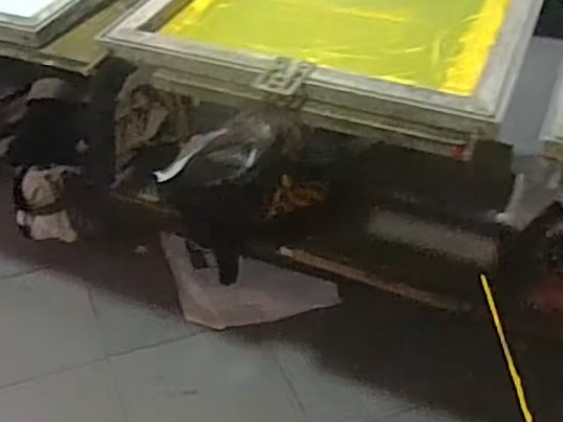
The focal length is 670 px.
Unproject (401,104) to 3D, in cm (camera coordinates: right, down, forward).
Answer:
(13.6, -12.2, 80.0)

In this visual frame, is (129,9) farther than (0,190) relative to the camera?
No

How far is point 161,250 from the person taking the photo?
190.1cm

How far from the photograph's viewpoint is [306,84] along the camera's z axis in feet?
2.71

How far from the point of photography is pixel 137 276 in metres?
1.93

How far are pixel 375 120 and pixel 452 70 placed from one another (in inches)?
6.42

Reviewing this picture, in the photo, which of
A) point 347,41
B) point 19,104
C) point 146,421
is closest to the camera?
point 347,41

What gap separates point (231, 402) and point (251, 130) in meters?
0.69

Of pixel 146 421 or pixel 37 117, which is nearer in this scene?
pixel 146 421

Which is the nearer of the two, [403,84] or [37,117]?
[403,84]

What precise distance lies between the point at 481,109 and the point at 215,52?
32.7 centimetres

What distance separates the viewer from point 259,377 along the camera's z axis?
1.59m

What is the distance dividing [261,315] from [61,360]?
54.9 centimetres

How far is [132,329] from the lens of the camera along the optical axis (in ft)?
5.96

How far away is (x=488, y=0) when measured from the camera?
104.5 centimetres

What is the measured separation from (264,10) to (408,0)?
21.8cm

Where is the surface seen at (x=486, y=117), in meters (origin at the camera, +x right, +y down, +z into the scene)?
(0.226, -0.102, 0.773)

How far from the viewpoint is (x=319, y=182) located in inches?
68.09

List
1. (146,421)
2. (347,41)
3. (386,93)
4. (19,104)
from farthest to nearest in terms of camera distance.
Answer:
(19,104) > (146,421) > (347,41) > (386,93)

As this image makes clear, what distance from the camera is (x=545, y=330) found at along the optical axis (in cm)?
161.4

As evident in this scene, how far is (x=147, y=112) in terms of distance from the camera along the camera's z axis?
187.6 centimetres

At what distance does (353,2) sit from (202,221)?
2.878 ft

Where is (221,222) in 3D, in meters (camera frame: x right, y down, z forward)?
(-0.163, 0.033, 1.799)
